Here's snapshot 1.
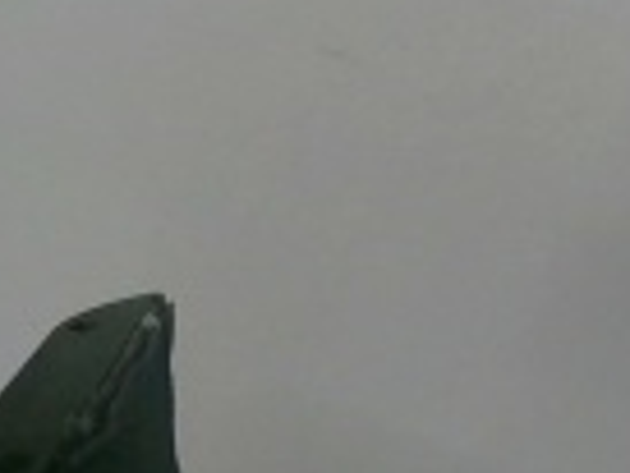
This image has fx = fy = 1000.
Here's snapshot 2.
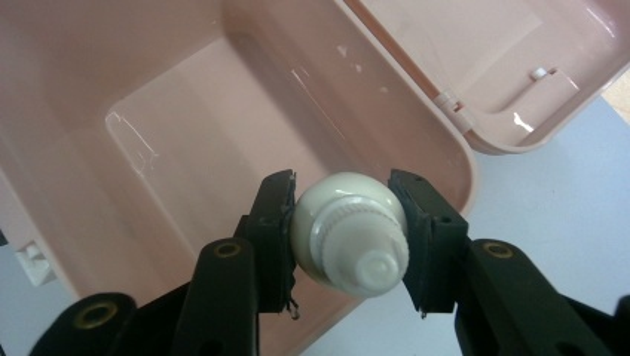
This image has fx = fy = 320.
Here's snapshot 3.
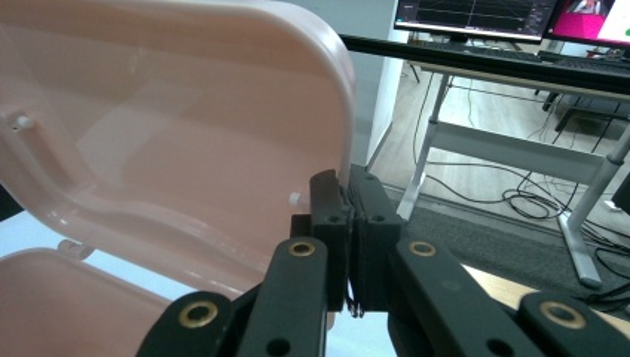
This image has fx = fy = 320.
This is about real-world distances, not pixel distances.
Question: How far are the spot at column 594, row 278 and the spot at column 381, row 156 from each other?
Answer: 116.1 cm

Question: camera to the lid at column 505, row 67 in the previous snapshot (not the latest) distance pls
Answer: 18.3 cm

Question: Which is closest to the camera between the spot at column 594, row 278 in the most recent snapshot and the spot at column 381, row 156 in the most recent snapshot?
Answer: the spot at column 594, row 278 in the most recent snapshot

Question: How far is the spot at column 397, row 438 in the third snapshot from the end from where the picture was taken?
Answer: 17.8 cm

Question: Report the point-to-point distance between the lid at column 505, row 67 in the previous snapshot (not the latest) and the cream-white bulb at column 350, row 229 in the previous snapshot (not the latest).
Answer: 16.7 cm

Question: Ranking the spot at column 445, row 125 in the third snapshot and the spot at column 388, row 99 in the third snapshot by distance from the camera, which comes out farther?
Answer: the spot at column 388, row 99 in the third snapshot

